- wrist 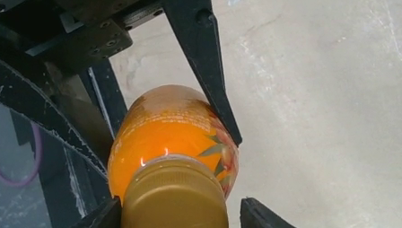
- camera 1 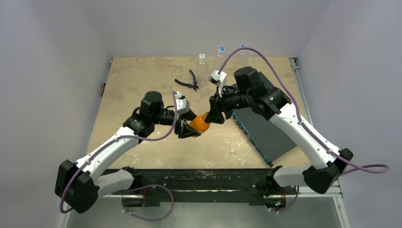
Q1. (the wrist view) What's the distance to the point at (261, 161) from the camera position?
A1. Its depth is about 0.429 meters.

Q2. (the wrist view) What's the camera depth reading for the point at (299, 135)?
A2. 0.423 meters, roughly.

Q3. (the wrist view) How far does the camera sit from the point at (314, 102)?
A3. Close to 0.425 meters.

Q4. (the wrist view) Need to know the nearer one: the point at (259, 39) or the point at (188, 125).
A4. The point at (188, 125) is nearer.

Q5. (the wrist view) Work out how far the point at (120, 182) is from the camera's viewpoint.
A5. The point at (120, 182) sits about 0.167 meters away.

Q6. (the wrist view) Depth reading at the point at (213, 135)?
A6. Looks like 0.174 meters.

